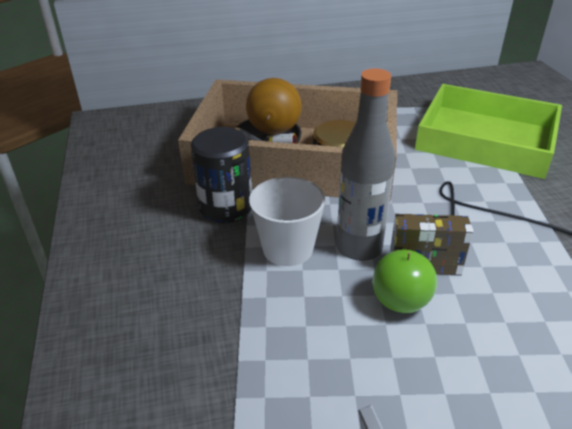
The depth gap between the box near (434, 239) and the farther tray near (493, 124) is 31 centimetres.
In camera coordinates, the can near (222, 173) has a depth of 68 centimetres.
The 3D distance between the can near (222, 173) and the tray near (493, 124) comes to 51 centimetres.
Along the camera's viewing axis, the spot at pixel (257, 130) is 90 centimetres out.
